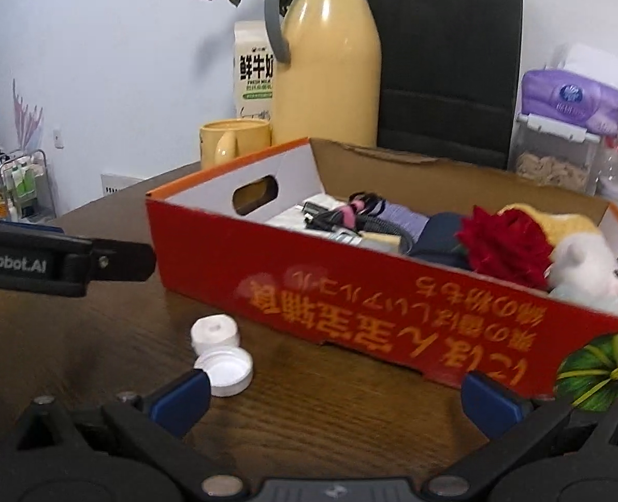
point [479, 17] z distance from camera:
40.4 cm
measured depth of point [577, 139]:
36.5 cm
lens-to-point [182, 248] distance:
23.5 cm
